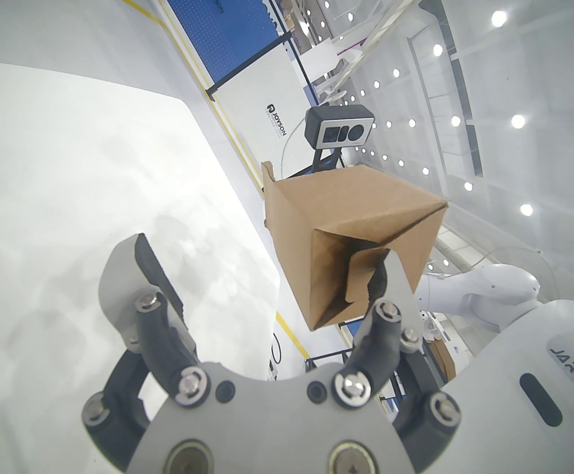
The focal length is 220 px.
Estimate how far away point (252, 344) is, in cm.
43.4
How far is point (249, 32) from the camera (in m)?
2.294
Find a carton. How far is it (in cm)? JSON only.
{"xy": [354, 211], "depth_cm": 11.4}
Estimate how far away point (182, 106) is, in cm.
52.3
